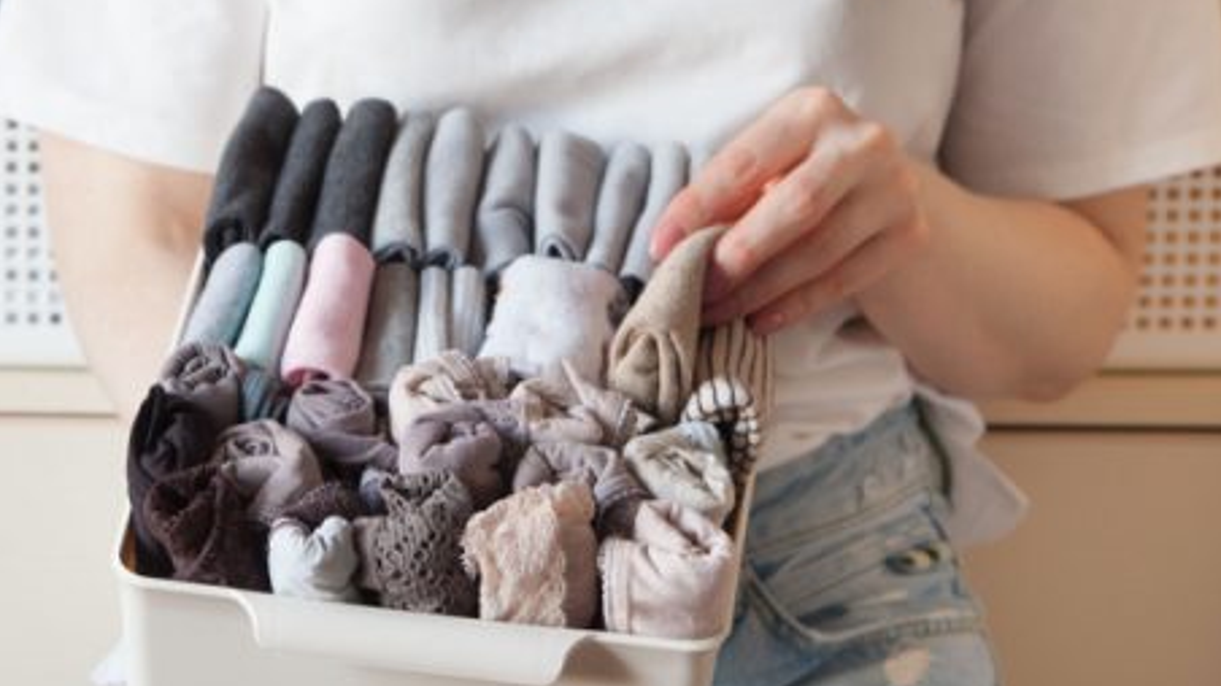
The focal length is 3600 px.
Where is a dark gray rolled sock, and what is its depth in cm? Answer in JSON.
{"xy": [249, 171], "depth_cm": 164.0}
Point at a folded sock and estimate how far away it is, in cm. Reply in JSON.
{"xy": [663, 330], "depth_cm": 152.6}
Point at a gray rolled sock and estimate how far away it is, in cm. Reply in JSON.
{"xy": [452, 187], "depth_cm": 161.8}
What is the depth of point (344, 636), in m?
1.462
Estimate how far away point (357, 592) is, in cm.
146.6
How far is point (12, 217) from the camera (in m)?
2.066
